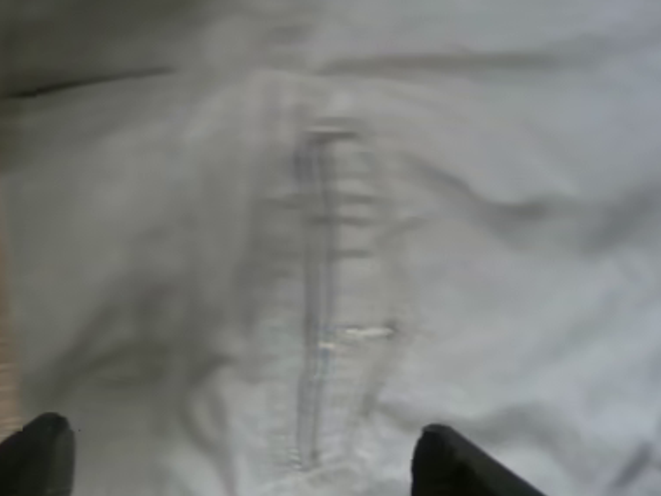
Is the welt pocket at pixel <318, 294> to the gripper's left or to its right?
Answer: Right.
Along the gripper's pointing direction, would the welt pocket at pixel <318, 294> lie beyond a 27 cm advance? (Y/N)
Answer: N.
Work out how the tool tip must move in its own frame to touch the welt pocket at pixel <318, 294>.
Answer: 2.7 cm to the right, then 3.7 cm down, then 11.0 cm forward.
